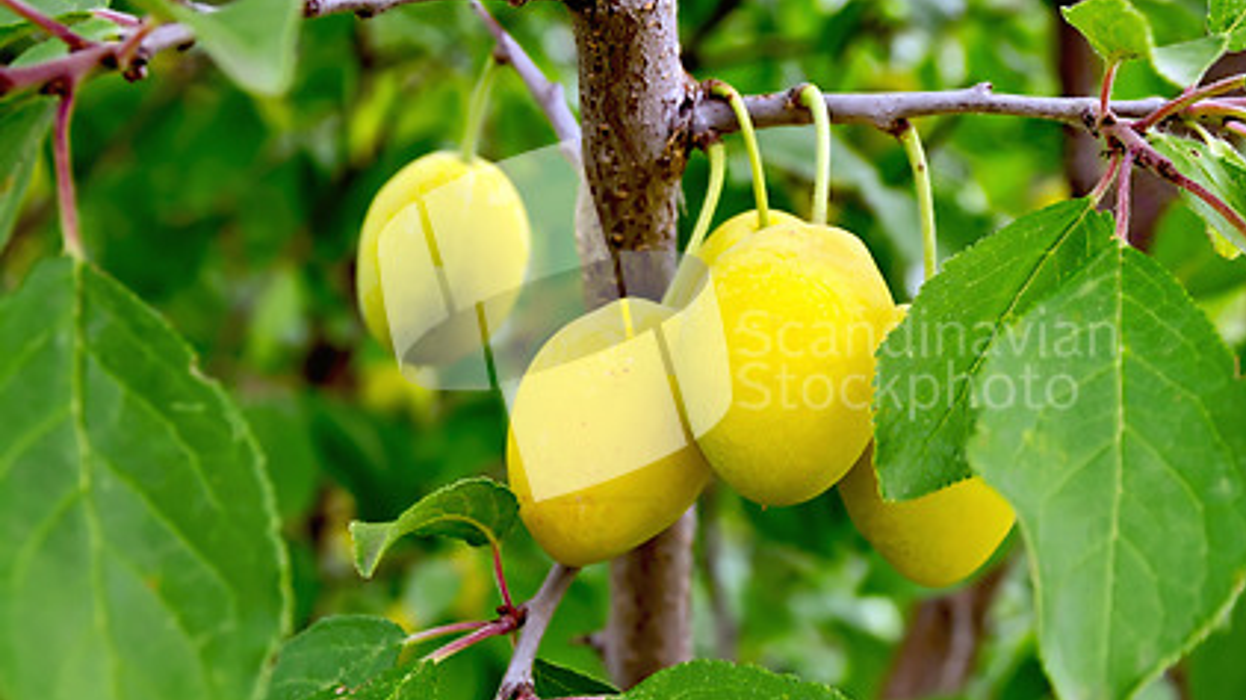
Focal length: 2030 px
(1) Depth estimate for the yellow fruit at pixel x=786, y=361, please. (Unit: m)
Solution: 0.231
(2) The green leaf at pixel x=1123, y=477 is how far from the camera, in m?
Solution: 0.195
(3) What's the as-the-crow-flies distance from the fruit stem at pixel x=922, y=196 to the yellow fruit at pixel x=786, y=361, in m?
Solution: 0.032
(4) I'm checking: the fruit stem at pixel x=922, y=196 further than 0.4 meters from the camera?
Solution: No.
